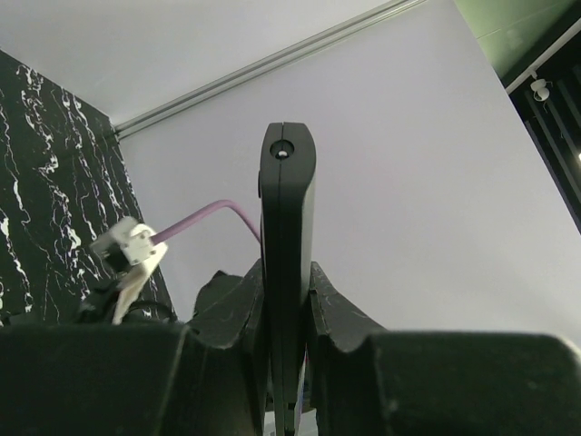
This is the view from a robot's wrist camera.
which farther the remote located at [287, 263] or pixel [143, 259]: Pixel [143, 259]
